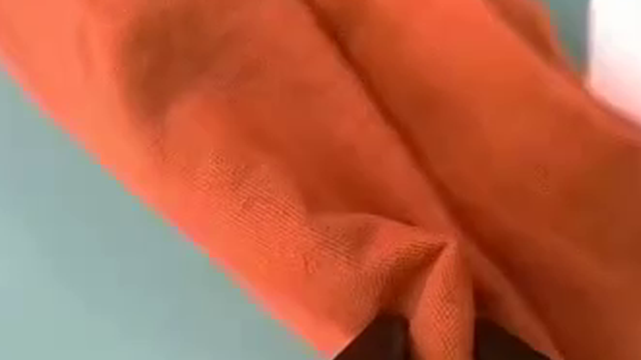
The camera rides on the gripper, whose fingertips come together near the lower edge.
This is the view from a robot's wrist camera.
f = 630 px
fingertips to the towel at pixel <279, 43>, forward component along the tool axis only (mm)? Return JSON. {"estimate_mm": 25}
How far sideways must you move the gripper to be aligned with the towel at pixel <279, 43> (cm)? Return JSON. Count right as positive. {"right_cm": -3}
